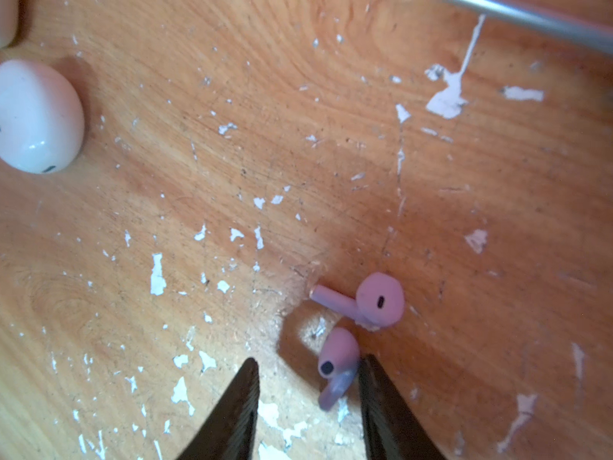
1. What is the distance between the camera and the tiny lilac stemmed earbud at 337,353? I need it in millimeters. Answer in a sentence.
Relative to the camera, the tiny lilac stemmed earbud at 337,353 sits at a depth of 91 millimeters.
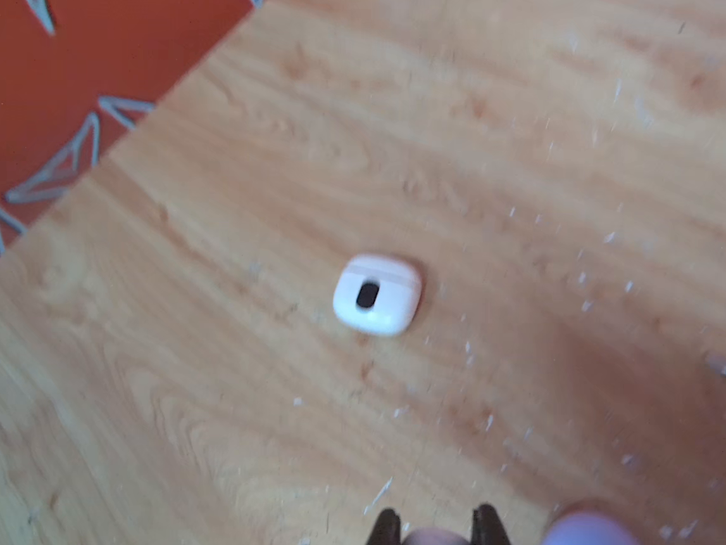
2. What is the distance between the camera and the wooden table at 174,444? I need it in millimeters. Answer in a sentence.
Relative to the camera, the wooden table at 174,444 sits at a depth of 290 millimeters.
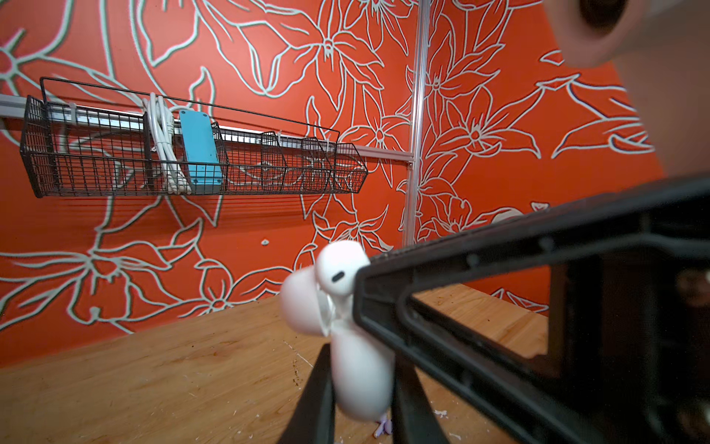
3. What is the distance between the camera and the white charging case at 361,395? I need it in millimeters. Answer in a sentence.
Relative to the camera, the white charging case at 361,395 sits at a depth of 70 millimeters.
